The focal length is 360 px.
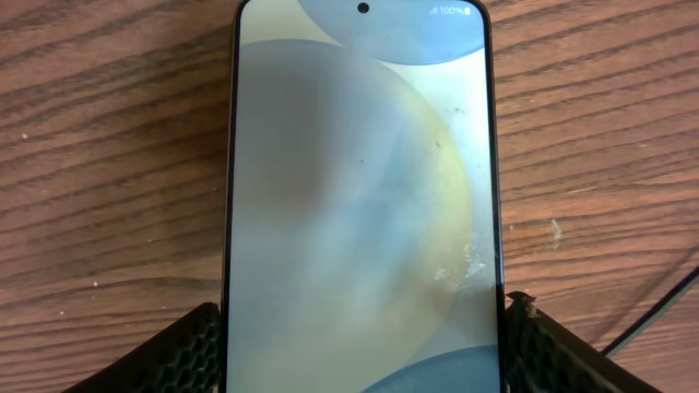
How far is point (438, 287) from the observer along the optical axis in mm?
94

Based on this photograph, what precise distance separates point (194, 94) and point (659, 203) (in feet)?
0.66

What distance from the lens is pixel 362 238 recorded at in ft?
0.31

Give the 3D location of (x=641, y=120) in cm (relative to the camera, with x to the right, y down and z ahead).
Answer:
(11.8, -3.1, 14.2)

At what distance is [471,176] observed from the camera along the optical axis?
0.318ft

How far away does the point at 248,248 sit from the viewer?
0.09m

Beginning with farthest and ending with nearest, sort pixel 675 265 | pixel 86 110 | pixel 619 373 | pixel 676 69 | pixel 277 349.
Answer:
pixel 675 265 → pixel 676 69 → pixel 86 110 → pixel 277 349 → pixel 619 373

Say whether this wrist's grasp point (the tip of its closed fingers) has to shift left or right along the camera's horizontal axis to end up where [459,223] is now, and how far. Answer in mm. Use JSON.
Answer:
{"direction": "right", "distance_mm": 30}

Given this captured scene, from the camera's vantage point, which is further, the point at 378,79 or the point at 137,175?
the point at 137,175

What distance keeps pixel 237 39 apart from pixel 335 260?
0.07 m

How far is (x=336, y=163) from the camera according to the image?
96 mm

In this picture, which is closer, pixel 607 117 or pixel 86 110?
pixel 86 110

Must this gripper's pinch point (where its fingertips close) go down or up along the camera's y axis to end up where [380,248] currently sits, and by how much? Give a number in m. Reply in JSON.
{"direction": "up", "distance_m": 0.020}

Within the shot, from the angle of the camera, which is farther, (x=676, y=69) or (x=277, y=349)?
(x=676, y=69)

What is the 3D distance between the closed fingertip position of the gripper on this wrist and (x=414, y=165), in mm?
46

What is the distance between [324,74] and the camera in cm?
9.9

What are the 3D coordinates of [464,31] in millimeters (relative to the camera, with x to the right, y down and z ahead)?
(33, -48, 101)

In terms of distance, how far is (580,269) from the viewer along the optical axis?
168 mm

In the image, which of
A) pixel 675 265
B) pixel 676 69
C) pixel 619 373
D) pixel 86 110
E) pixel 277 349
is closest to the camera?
pixel 619 373

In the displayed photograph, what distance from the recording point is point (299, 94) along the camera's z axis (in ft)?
0.32

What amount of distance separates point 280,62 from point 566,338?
0.317ft

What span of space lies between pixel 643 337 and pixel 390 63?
210mm

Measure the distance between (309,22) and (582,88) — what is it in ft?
0.35

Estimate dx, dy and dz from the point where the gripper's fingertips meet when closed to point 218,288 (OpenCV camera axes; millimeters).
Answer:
(-53, 4, 50)

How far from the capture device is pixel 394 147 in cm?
9.8

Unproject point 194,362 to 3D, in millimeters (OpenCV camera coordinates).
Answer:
(-33, 36, 76)

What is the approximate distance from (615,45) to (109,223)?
0.647 feet
